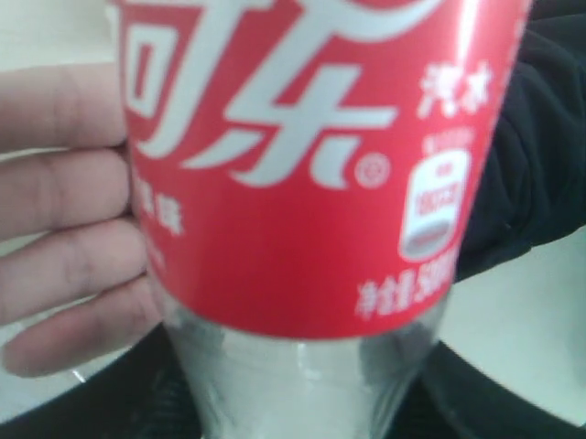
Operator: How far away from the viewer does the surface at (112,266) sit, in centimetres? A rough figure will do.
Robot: about 12 centimetres
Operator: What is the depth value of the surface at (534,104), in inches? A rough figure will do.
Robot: about 8 inches
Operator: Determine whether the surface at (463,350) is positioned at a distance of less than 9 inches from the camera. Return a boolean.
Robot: false
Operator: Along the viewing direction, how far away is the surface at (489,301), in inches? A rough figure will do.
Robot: about 14 inches
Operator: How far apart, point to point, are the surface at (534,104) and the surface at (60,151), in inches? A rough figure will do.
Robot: about 8 inches
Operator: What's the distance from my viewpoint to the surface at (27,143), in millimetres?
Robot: about 105 millimetres
